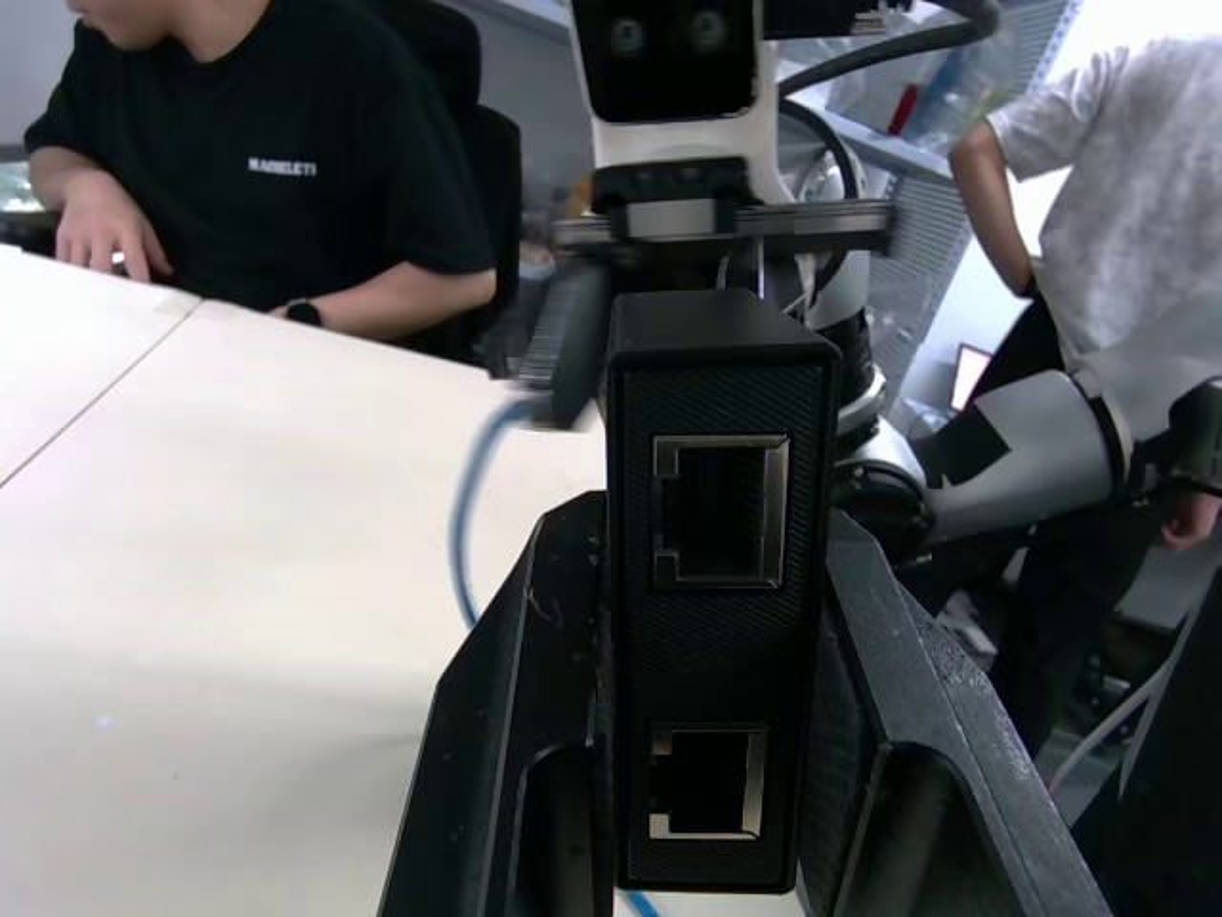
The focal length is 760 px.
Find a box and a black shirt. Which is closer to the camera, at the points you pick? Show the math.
Box: at (715, 631), depth ≈ 7.2 cm
Black shirt: at (285, 170), depth ≈ 84.9 cm
Compare the depths: 7.2 < 84.9
Answer: box
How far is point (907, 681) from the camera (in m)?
0.06
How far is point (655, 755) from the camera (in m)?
0.07
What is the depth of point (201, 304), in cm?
80.2
